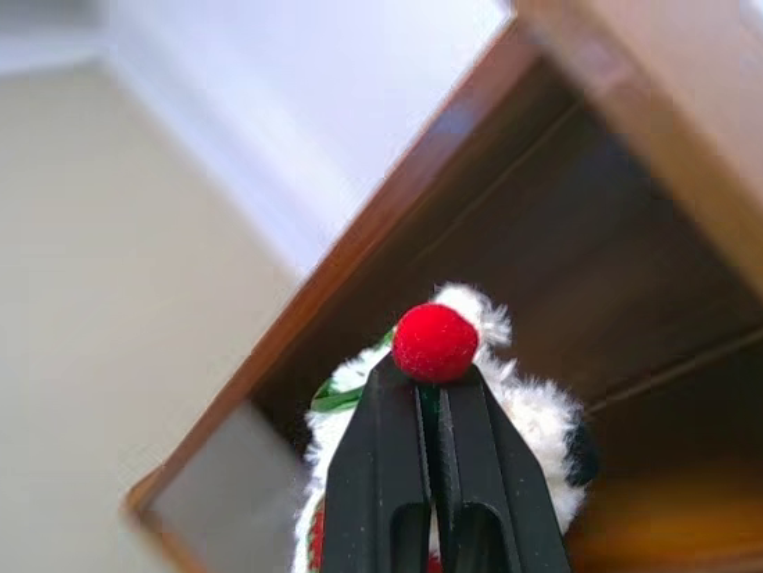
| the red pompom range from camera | 9 cm |
